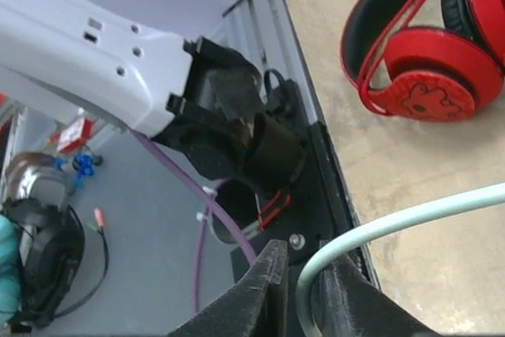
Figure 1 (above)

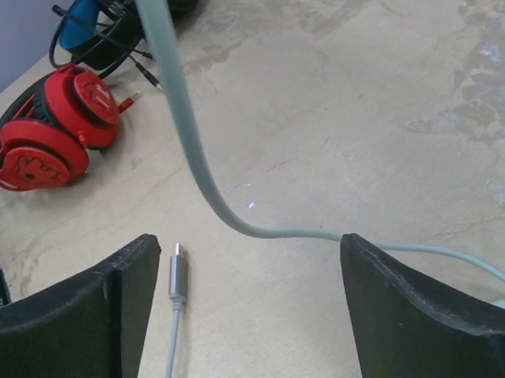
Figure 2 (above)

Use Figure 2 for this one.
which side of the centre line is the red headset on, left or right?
left
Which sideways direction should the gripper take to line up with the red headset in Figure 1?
right
